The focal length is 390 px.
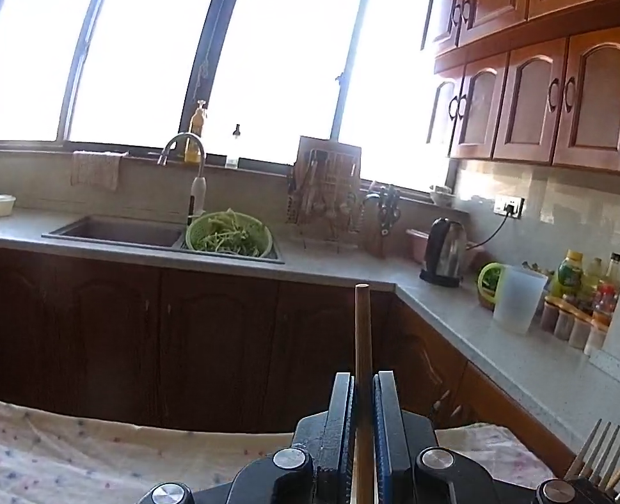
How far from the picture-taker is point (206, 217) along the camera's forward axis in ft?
4.590

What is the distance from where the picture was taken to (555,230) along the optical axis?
121.3cm

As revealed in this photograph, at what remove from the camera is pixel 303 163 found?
150.9cm

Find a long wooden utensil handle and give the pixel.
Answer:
(361, 330)

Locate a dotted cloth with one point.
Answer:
(27,503)

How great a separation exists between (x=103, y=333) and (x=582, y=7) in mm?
1632

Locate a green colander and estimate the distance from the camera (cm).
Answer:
[228, 235], 136.3 cm

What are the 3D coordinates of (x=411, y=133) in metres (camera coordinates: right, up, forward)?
(0.490, 0.597, 1.871)

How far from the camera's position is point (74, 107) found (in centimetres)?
159.1

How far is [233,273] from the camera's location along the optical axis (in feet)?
3.708

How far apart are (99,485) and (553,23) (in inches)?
54.33

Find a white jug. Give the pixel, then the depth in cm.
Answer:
[519, 302], 91.6 cm

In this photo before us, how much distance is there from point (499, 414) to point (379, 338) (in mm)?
608

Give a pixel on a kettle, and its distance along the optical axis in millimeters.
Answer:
(445,251), 1288 millimeters

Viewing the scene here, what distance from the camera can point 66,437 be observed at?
37.6 centimetres

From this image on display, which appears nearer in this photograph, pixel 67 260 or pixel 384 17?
pixel 67 260

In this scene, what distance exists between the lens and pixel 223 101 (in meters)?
1.700

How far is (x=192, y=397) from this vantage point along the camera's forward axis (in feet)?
3.895

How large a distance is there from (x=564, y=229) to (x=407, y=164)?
35.96 inches

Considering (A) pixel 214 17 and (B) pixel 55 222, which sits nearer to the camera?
(B) pixel 55 222

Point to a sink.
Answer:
[123, 231]

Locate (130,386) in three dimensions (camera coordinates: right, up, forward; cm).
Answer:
(-59.8, -42.1, 114.2)

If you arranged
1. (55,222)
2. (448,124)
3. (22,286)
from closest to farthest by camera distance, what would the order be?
(22,286) < (55,222) < (448,124)
